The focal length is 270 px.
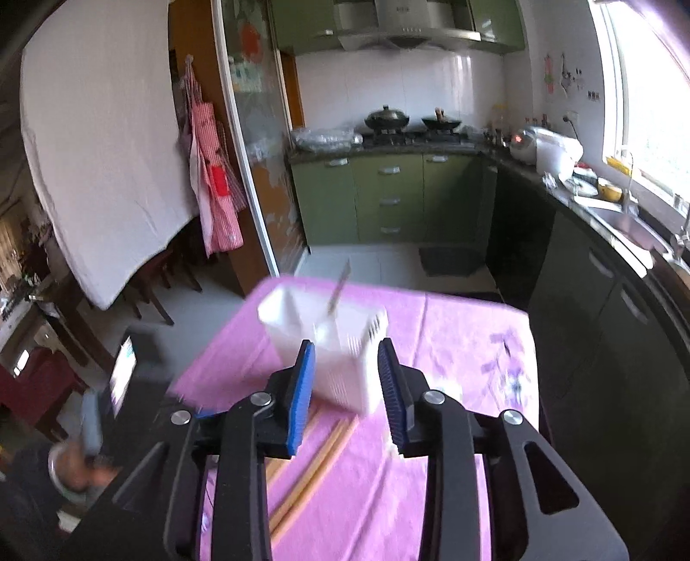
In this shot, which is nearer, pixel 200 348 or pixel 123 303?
pixel 200 348

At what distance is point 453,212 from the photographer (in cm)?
171.7

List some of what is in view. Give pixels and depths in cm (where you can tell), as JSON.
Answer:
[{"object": "holder", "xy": [332, 345], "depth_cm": 25.7}, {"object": "sink", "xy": [621, 220]}]

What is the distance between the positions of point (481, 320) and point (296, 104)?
2103 mm

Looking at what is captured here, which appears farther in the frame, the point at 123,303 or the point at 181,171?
the point at 123,303

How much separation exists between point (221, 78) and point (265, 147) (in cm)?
54.7

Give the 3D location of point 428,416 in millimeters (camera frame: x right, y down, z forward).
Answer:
(28, 42, 75)

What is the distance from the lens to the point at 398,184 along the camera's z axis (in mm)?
1659

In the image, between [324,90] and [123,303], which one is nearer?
[324,90]

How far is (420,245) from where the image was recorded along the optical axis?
1.953 meters

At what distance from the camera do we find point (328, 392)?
342 millimetres

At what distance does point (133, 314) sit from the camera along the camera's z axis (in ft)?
5.858

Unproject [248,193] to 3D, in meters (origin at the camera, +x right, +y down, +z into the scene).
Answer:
(-0.465, -0.450, 1.200)

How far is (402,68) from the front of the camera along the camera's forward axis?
5.022 ft

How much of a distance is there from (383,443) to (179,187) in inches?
53.82

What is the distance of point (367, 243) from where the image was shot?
6.575 feet

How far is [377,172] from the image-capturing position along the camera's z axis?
5.357ft

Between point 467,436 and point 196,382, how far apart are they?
1.590 feet
